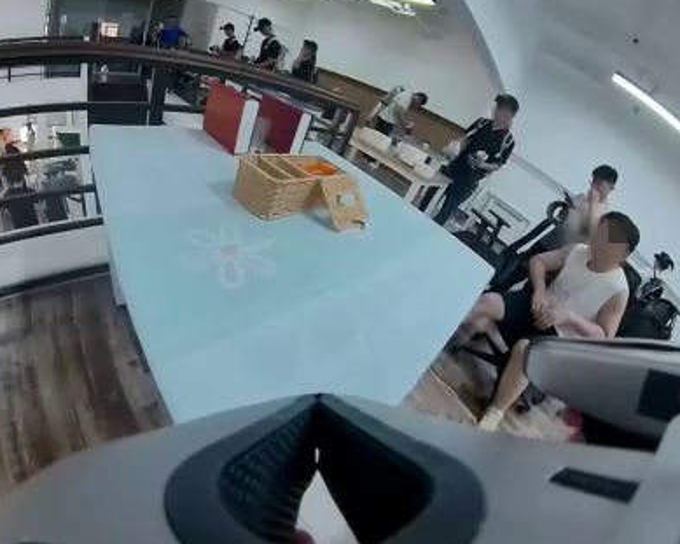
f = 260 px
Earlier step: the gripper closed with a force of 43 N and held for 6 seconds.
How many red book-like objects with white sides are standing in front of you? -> There are two of them.
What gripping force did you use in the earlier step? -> I used a gripping force of 43 N.
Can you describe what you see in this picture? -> A pale blue table with a flower design holds an open wicker basket and red book-like objects, with several people sitting and standing around the room and a dark railing behind.
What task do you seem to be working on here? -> Possibly handling a lidded wicker basket
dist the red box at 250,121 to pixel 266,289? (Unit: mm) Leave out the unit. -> 573
